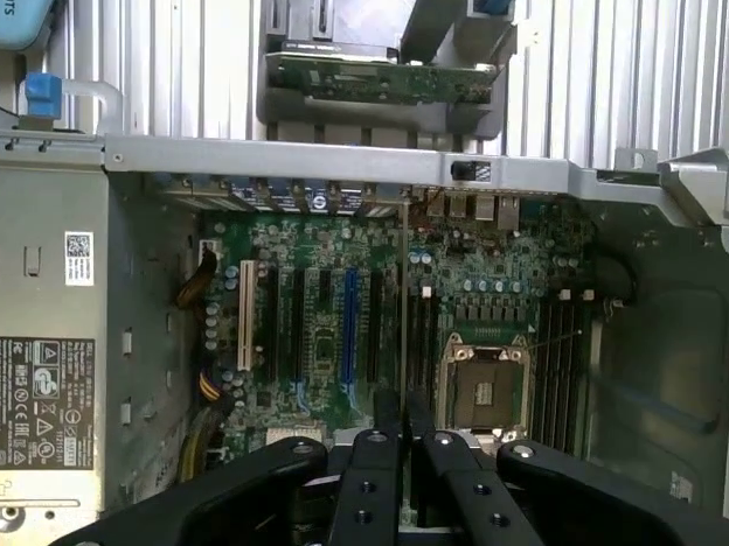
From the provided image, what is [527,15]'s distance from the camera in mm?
402

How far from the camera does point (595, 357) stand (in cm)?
38.9

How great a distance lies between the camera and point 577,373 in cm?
39.3

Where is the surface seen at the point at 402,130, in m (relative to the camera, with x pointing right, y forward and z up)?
(0.032, 0.391, 0.122)

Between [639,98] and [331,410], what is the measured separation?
0.388 m

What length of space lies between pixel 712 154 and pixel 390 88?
20.7 cm

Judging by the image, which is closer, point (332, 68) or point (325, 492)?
point (325, 492)

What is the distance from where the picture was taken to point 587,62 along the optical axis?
40.8cm

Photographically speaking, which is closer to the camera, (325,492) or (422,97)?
(325,492)

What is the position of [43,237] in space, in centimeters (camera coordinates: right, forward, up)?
(-15.1, 21.3, 1.7)

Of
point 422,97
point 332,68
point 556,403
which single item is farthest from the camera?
point 556,403

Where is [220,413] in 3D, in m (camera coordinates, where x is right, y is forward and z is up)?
(-0.095, 0.301, -0.093)

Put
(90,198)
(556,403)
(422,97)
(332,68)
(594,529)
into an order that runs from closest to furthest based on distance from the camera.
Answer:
(594,529), (90,198), (332,68), (422,97), (556,403)

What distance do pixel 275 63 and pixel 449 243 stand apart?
18.9 cm

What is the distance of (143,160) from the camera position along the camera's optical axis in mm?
212

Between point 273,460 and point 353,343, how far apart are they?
272 mm

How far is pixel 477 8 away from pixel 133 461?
15.39 inches

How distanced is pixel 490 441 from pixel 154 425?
10.23 inches

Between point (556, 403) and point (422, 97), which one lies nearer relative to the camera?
point (422, 97)

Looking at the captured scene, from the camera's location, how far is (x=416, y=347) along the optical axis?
379 mm

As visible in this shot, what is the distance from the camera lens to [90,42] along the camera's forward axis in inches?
14.42

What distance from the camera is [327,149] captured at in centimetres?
21.9

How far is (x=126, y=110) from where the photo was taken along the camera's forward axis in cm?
37.0
